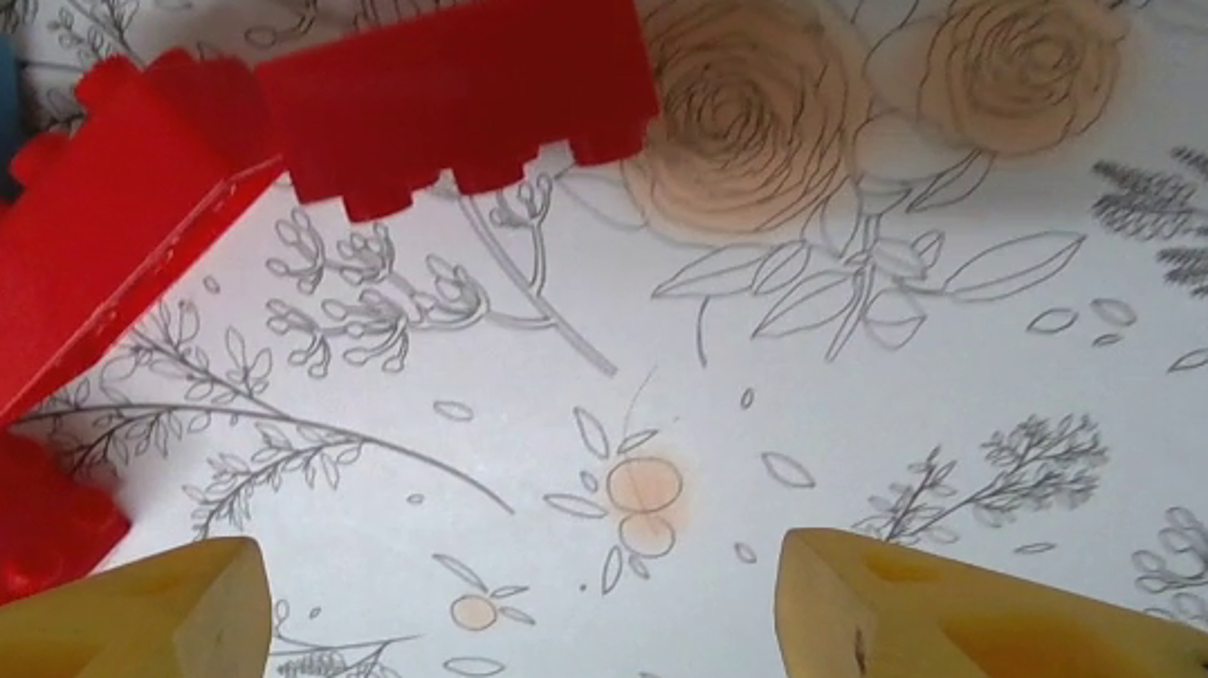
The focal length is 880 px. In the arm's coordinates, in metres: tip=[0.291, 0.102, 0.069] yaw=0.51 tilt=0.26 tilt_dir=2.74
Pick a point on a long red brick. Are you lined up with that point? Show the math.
Long red brick: pixel (461, 120)
Going straight down, the gripper lands at: (572, 372)
Error right in the image ≈ -0.011 m
Error up in the image ≈ 0.045 m
Image right, in the arm's axes = (cos(yaw), sin(yaw)) = (cos(0.51), sin(0.51)) = (0.873, 0.488)
Image up, in the arm's axes = (-sin(yaw), cos(yaw)) = (-0.488, 0.873)
Move = error right × image right + error up × image up = -0.011 × (0.873, 0.488) + 0.045 × (-0.488, 0.873) = (-0.032, 0.034) m
New position = tip + move = (0.291, 0.102) + (-0.032, 0.034) = (0.259, 0.136) m
Distance to move = √((-0.032)² + 0.034²) = 0.047 m
Lined up (within 0.02 m)? 0.047 ≥ 0.02, so no
